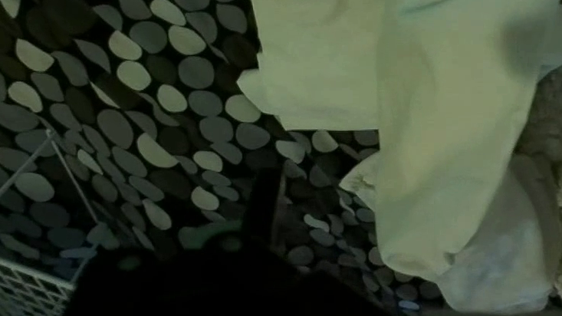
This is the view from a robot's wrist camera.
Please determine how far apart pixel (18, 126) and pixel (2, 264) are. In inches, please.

8.1 in

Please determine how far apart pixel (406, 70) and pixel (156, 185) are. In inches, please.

17.1 in

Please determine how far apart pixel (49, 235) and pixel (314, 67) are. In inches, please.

26.0 in

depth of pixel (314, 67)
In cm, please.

42.5 cm

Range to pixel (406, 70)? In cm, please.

29.4 cm

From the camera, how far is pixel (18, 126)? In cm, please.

72.3 cm

